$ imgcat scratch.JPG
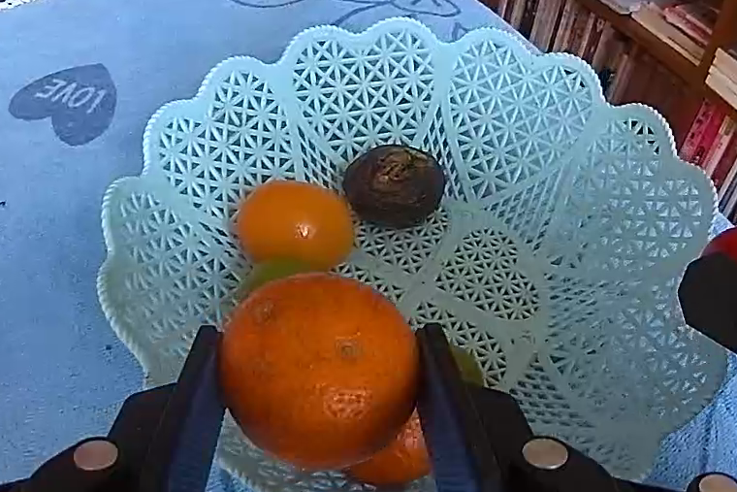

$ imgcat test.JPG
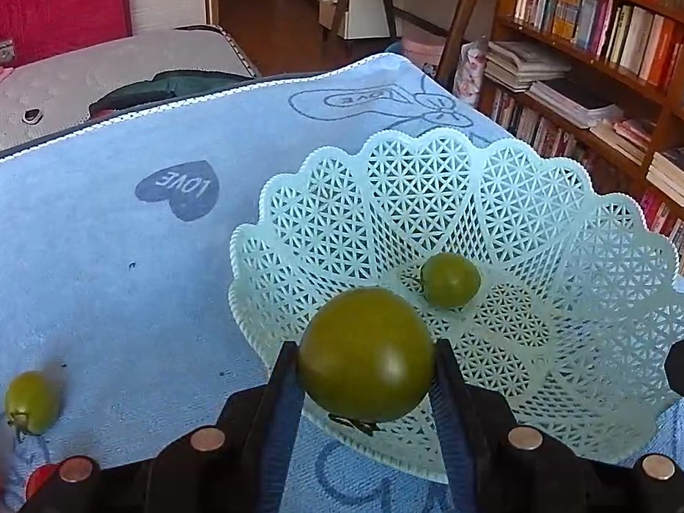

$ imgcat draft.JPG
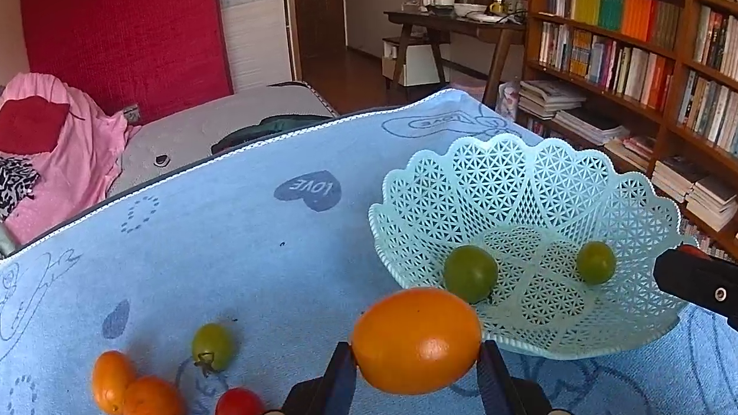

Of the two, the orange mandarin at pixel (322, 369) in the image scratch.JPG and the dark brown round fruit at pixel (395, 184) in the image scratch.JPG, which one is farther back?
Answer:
dark brown round fruit
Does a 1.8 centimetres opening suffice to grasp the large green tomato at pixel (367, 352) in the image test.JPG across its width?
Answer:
nope
